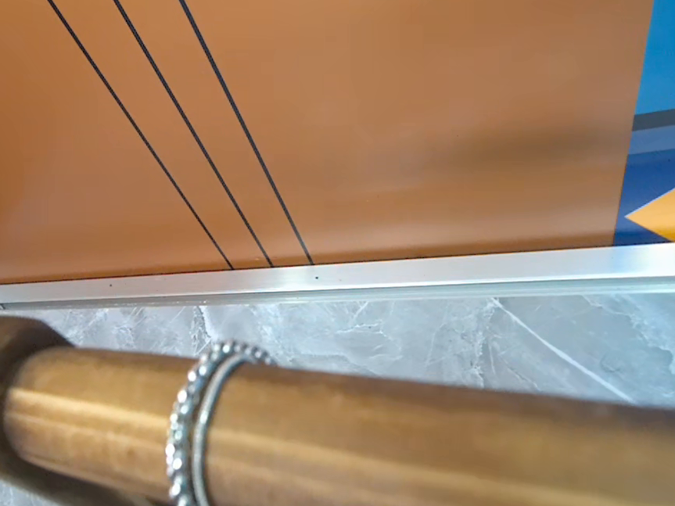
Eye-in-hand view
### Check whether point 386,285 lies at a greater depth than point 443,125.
Yes.

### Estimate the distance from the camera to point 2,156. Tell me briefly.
Roughly 14.6 inches from the viewpoint.

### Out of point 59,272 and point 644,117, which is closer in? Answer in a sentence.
Point 644,117 is the nearer one.

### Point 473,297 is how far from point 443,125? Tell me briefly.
Roughly 4.1 inches.

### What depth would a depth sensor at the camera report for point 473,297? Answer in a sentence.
That's 13.8 inches.

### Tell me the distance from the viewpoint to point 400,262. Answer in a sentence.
It's 15.4 inches away.

